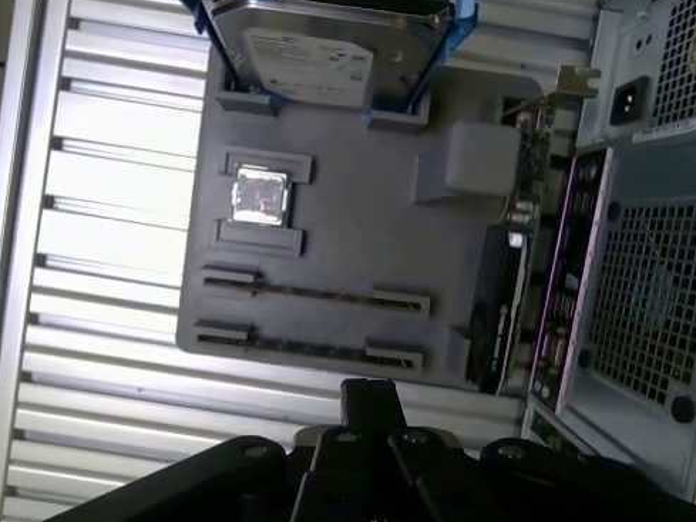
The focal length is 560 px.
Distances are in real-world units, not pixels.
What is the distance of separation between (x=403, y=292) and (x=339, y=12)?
195 mm

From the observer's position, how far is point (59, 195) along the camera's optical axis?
36.0 cm

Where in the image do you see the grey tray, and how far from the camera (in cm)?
[342, 221], 36.1 cm

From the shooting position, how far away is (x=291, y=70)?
28.6cm

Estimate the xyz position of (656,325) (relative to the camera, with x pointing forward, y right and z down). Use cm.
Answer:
(25.6, 13.9, 2.9)

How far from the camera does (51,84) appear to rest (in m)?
0.35

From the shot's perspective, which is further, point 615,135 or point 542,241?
point 542,241

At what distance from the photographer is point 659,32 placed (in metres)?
0.31

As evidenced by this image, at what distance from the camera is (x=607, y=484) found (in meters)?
0.10

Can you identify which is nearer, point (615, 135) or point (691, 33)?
point (691, 33)

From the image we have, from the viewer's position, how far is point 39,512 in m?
0.38

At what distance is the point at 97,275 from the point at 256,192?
0.400 feet

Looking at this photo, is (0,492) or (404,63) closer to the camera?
(404,63)

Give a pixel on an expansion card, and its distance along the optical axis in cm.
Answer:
[505, 263], 29.8 cm

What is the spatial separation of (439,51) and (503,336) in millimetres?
149

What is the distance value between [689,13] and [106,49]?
1.111ft

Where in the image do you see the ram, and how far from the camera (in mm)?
(315, 292), 363 mm

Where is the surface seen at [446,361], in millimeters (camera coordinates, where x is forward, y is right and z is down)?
(372, 64, 66)

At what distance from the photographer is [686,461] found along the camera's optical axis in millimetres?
222

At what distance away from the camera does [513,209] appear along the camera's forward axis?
0.31 metres
